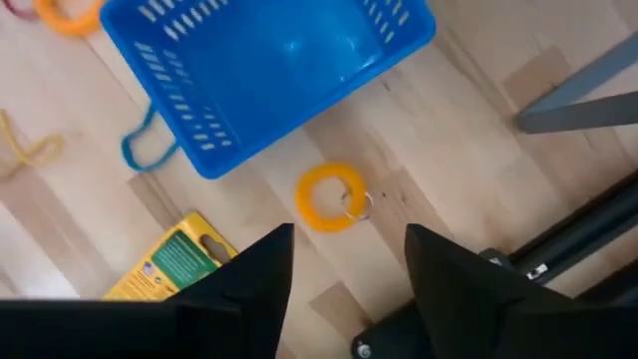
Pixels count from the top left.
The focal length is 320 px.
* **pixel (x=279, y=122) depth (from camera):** 23.2 centimetres.
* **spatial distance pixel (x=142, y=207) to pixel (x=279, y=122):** 12.4 centimetres.
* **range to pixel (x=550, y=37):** 22.4 centimetres.
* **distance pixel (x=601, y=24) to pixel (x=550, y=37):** 3.4 centimetres.
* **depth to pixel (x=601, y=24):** 22.2 centimetres.
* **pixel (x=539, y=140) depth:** 23.1 centimetres.
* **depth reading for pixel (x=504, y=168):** 23.4 centimetres.
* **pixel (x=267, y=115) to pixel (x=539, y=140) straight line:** 19.6 centimetres.
